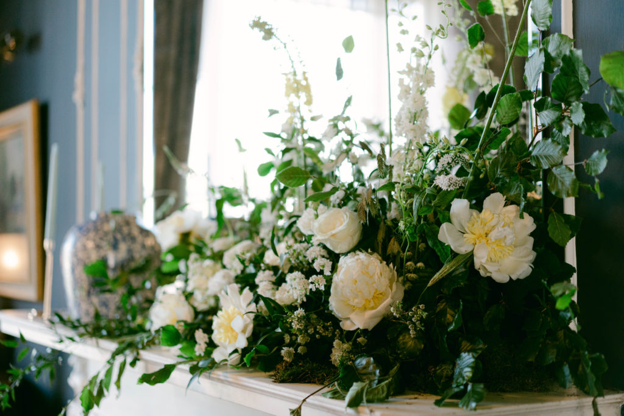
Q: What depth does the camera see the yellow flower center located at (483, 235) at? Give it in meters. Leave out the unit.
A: 1.07
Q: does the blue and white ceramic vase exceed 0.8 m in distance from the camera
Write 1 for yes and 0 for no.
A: 1
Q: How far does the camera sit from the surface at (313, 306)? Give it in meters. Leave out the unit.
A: 1.20
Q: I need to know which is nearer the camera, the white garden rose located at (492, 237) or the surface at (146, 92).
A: white garden rose located at (492, 237)
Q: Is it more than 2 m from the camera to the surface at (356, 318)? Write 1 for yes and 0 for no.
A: 0
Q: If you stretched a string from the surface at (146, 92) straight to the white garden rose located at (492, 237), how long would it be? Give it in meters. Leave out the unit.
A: 1.51
